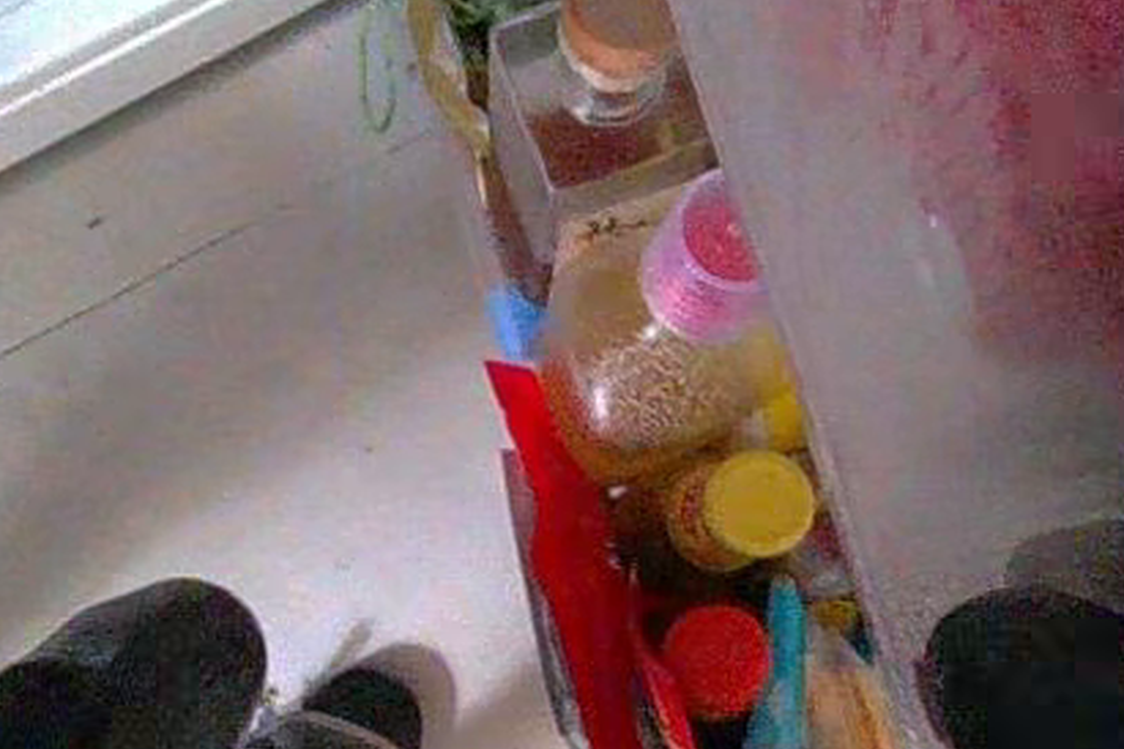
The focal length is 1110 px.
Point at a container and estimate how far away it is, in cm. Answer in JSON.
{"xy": [739, 509], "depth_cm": 34.4}
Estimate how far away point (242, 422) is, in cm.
61.7
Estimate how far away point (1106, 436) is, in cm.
9.4
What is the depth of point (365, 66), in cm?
59.3
